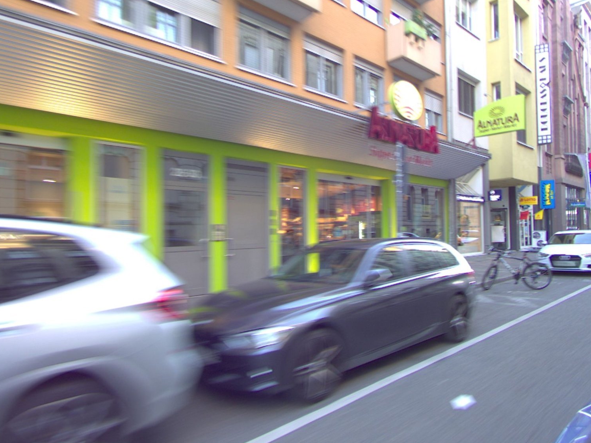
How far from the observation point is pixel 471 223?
63.2 feet

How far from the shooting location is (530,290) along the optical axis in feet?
31.8

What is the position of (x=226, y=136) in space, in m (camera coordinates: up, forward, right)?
(1.77, 8.39, -1.50)

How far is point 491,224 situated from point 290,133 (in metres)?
16.7

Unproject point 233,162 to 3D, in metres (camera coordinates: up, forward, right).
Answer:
(1.29, 8.81, -1.42)

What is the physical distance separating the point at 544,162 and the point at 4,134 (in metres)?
26.3

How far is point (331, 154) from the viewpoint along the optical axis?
10662 mm

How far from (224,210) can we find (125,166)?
2.26 m

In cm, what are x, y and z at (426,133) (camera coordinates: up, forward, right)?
(237, 1107, 363)

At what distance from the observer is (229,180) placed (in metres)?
8.72

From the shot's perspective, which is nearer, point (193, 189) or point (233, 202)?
point (193, 189)

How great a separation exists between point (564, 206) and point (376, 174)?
65.3 feet

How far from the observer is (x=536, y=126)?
2007 cm

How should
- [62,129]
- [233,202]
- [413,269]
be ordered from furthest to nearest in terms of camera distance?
[233,202] → [62,129] → [413,269]

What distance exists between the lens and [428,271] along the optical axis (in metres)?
5.28

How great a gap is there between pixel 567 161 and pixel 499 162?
1362cm

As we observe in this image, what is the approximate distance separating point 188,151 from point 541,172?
2285 centimetres

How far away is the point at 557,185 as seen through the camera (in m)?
25.9

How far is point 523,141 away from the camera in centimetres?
1863

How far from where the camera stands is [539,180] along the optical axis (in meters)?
23.4

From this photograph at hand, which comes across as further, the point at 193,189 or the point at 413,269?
the point at 193,189

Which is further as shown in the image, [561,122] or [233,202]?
[561,122]

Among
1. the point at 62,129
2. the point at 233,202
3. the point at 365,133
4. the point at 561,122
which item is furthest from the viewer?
the point at 561,122
